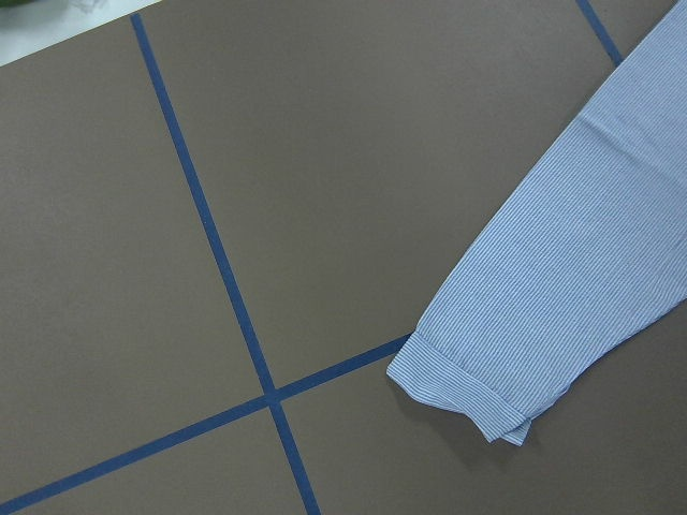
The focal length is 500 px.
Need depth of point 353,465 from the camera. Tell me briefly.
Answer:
The estimated depth of point 353,465 from the camera is 397 mm.
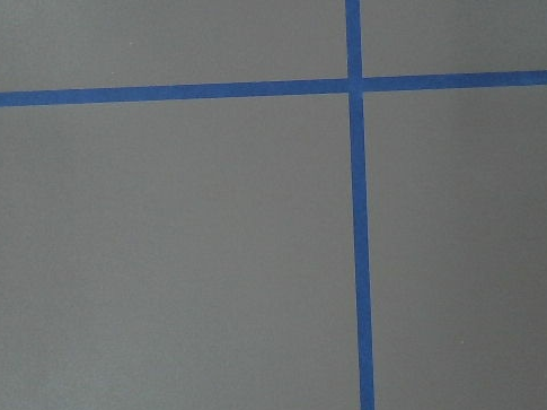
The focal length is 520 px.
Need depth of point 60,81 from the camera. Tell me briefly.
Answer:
The estimated depth of point 60,81 from the camera is 366 mm.
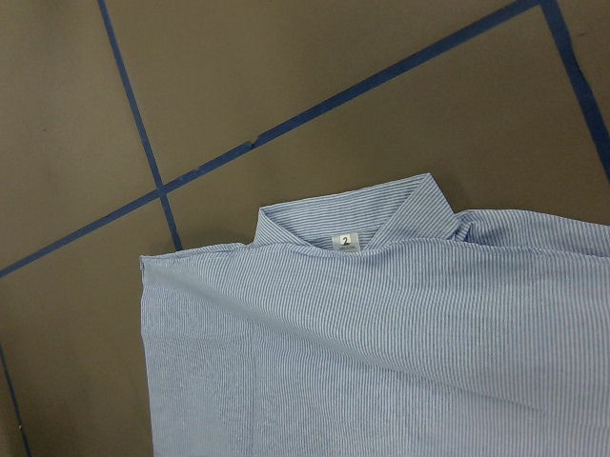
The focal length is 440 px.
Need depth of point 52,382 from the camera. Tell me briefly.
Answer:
The estimated depth of point 52,382 from the camera is 595 mm.
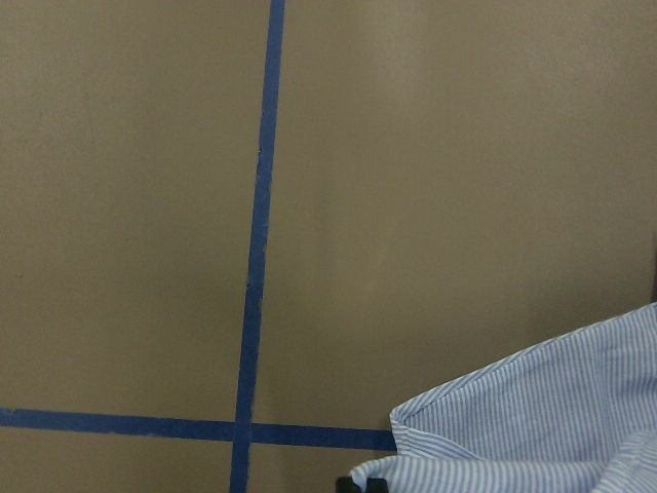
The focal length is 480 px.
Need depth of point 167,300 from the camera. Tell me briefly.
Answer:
The estimated depth of point 167,300 from the camera is 273 mm.
